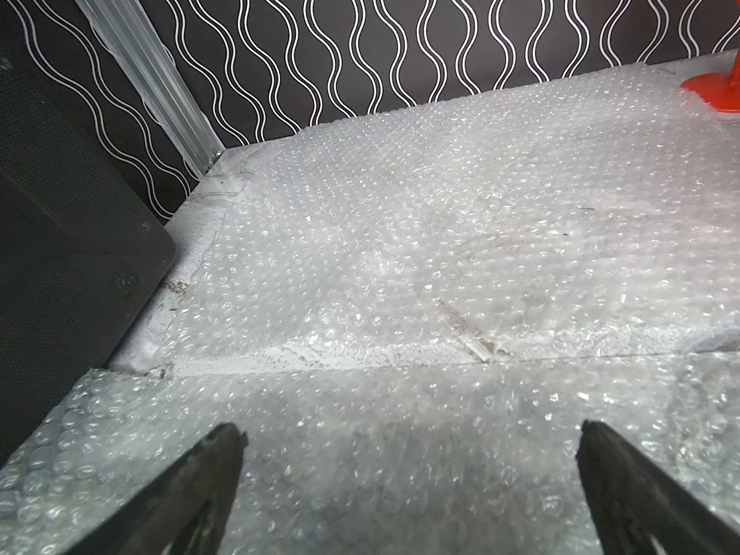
Estimate the distance that separates the spot at column 104, row 291 and the spot at column 504, row 161.
A) 52.1 inches
B) 108.8 inches
C) 24.9 inches
D) 11.9 inches
Answer:
D
How far is the spot at column 737, row 210 located from the spot at column 336, row 401?
A) 5.6 inches
B) 3.1 inches
C) 1.7 inches
D) 10.2 inches
Answer:
D
Find out if the spot at column 504, row 161 is farther than 6.4 inches from the camera
A) No
B) Yes
Answer:
B
Is the spot at column 464, row 330 in excess of 3.7 inches from the lens?
A) Yes
B) No
Answer:
A
Of the two, the spot at column 104, row 291 and the spot at column 737, row 210, which one is farther back?
A) the spot at column 104, row 291
B) the spot at column 737, row 210
Answer:
A
